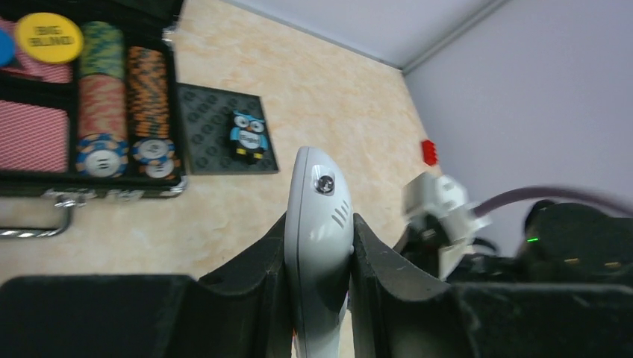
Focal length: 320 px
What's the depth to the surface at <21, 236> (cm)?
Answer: 26.6 cm.
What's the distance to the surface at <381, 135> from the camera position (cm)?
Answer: 72.8 cm.
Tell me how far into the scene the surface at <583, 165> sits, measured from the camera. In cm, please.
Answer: 69.2 cm.
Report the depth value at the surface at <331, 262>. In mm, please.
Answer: 97 mm.
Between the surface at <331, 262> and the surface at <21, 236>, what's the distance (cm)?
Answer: 30.6 cm.
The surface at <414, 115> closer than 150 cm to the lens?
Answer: Yes.
